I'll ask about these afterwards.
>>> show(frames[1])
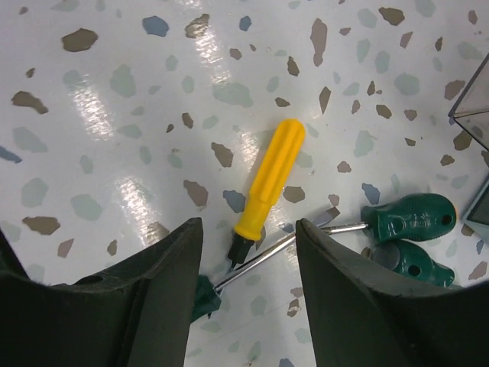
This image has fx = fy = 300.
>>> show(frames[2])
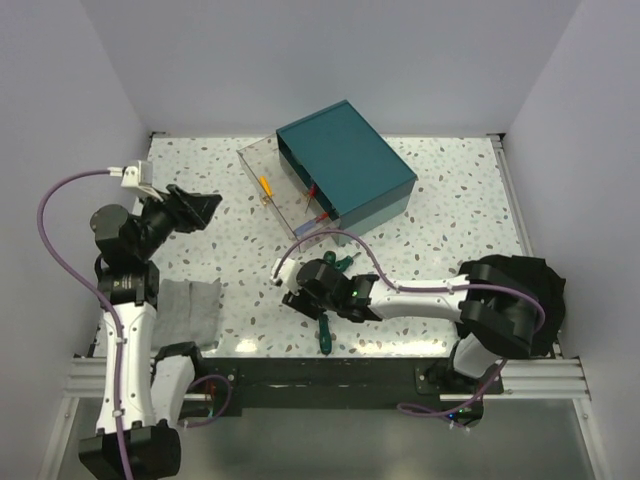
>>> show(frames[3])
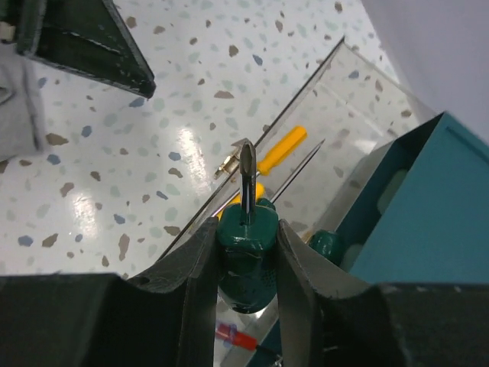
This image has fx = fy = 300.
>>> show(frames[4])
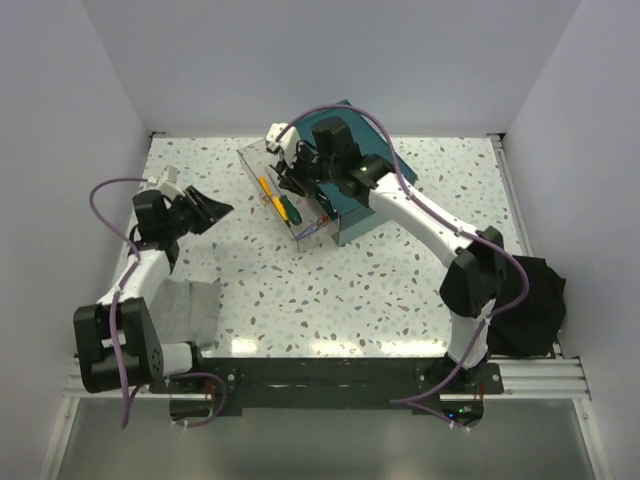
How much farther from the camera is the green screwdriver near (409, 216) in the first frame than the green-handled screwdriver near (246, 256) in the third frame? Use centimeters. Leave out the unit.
8.1

